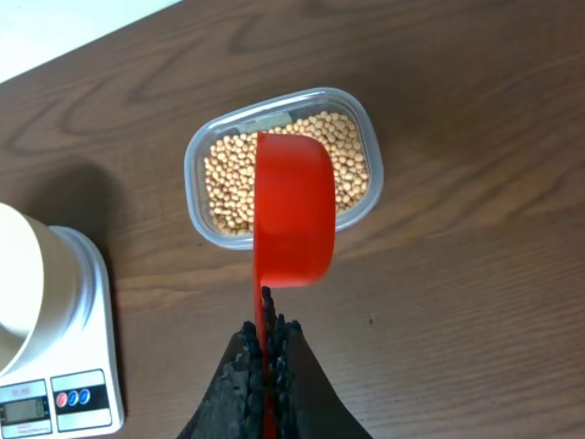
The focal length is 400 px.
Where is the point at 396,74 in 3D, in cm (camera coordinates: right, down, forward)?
(10.0, -14.0, 39.2)

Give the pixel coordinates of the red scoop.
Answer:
(294, 209)

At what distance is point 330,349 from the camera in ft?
1.157

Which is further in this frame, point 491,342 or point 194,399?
point 194,399

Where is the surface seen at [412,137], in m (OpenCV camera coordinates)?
(0.110, -0.076, 0.376)

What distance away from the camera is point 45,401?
15.10 inches

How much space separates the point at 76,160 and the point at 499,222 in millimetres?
455

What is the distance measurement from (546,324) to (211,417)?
1.107ft

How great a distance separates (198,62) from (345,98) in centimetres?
21.4

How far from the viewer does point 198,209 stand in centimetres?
33.0

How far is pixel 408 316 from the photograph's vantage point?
345 millimetres

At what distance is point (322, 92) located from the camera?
32.3 centimetres

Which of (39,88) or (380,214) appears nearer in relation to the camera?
(380,214)

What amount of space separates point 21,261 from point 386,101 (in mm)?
412

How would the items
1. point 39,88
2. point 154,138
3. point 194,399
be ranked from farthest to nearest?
point 39,88 → point 154,138 → point 194,399

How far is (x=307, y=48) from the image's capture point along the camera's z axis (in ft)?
1.372

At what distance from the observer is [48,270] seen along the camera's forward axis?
0.322 meters

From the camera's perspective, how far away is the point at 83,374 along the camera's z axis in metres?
0.377
